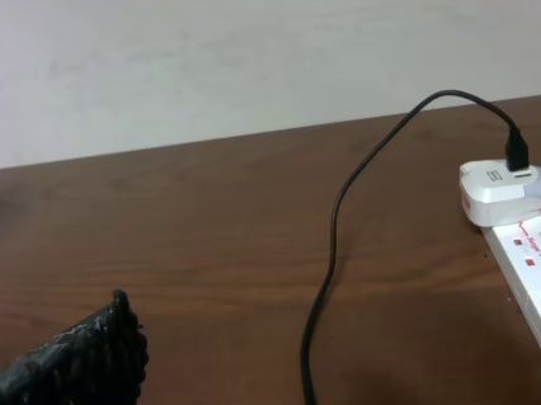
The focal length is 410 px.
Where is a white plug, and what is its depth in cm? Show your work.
Position in the image: (504, 196)
Edge pixels: (505, 161), (510, 222)
Span in the image = sqrt((510 - 505)^2 + (222 - 161)^2) = 61 px
Actual span: about 5.0 cm
Depth = focal length * actual span / span in the image = 410 * 5.0 / 61 = 33.6 cm
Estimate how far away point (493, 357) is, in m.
0.265
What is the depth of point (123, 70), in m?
0.591
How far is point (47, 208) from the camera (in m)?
0.535
